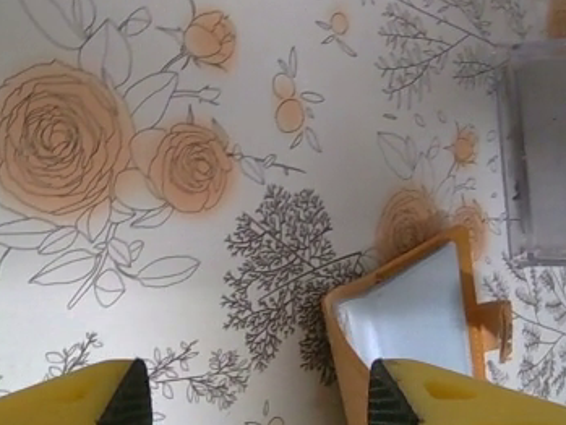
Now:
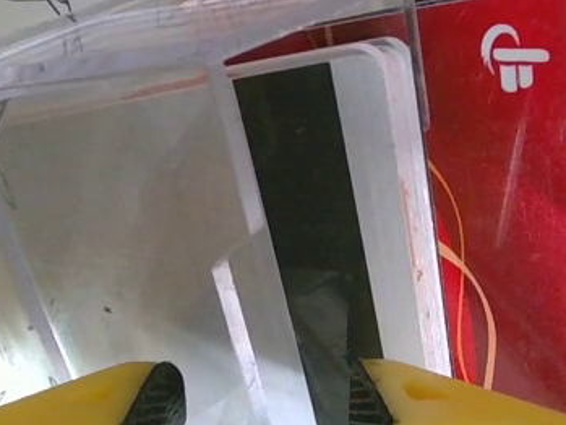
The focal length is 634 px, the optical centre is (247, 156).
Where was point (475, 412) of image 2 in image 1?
on the gripper
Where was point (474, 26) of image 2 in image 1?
out of view
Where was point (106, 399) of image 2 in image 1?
on the gripper
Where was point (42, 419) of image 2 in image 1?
on the gripper
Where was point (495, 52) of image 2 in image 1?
out of view
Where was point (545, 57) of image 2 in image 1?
out of view
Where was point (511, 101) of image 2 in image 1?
out of view
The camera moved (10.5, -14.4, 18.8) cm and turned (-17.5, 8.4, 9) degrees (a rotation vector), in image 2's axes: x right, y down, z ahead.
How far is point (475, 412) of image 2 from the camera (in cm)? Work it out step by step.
Same point in image 1: it moves with the camera, so can't triangulate
Depth by eye ~ 7.2 cm
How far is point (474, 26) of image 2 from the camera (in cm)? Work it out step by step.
Same point in image 1: out of view, so can't triangulate
Depth by eye ~ 9.4 cm
